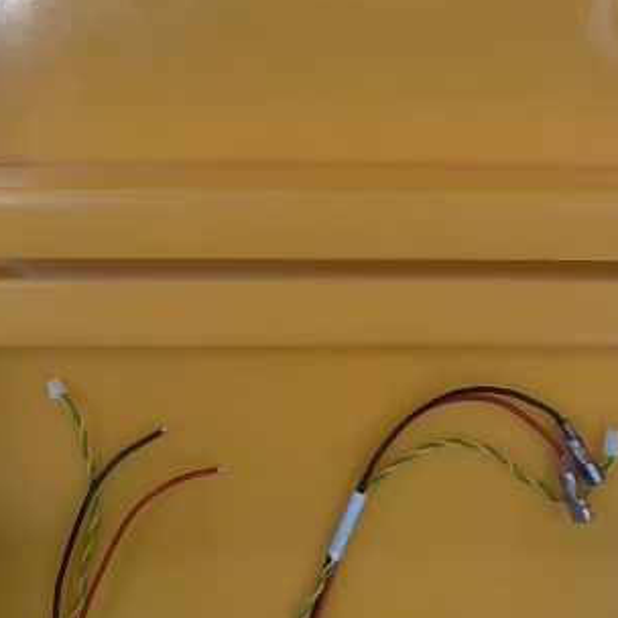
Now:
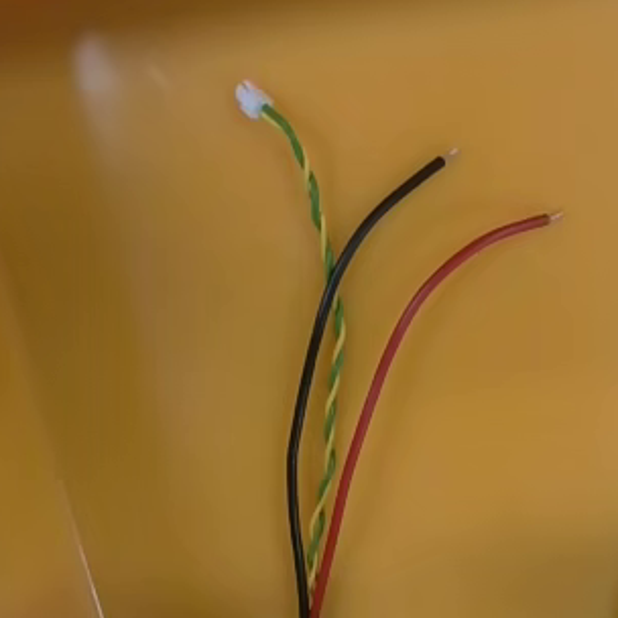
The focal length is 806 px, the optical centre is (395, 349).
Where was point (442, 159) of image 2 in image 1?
[160, 432]
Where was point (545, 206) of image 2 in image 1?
[217, 462]
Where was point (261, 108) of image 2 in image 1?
[60, 394]
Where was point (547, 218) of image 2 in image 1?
[216, 469]
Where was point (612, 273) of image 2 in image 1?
[252, 502]
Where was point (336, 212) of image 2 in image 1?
[98, 451]
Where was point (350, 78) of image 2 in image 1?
[113, 383]
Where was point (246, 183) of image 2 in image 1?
[48, 430]
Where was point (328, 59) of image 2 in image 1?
[101, 372]
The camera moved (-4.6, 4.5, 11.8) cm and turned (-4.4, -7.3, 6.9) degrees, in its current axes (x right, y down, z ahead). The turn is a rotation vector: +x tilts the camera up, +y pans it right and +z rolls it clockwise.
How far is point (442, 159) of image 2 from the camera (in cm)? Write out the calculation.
Match in image 1: (160, 432)
Lens distortion: small
Without the rotation = (160, 432) rotated by (4.4, 7.3, -6.9) degrees = (276, 389)
Shift in y = 389 − 159 = 230 px
Pixels from centre = 389 − 349 = 40 px
Depth = (focal length × move down − pixels from centre × move ahead) / shift = (806 × 4.5 − 40 × 11.8) / 230 = (3627 − 472) / 230 = 3155 / 230 = 13.7 cm
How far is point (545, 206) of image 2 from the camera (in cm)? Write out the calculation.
Match in image 1: (217, 462)
Lens distortion: small
Without the rotation = (217, 462) rotated by (4.4, 7.3, -6.9) degrees = (334, 412)
Shift in x = 334 − 545 = -211 px
Pixels from centre = 334 − 395 = -61 px
Depth = (focal length × move right − pixels from centre × move ahead) / shift = (806 × (-4.6) − (-61) × 11.8) / (-211) = (-3707.6 − (-719.8)) / (-211) = -2987.8 / (-211) = 14.2 cm
